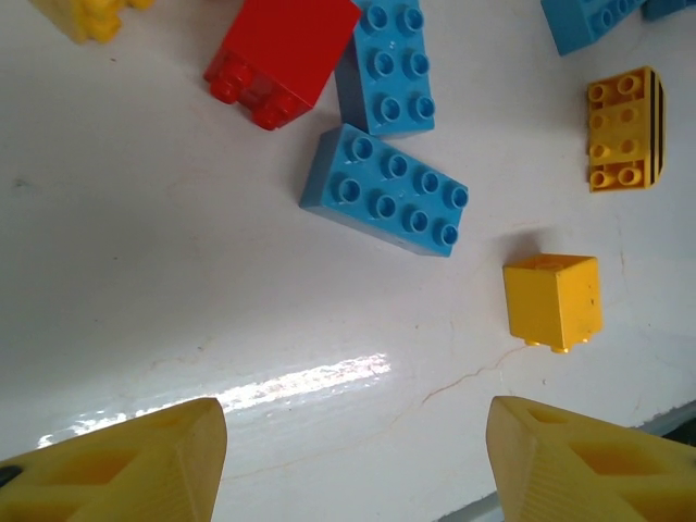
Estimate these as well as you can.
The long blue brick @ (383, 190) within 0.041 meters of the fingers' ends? No
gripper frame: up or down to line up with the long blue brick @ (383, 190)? Up
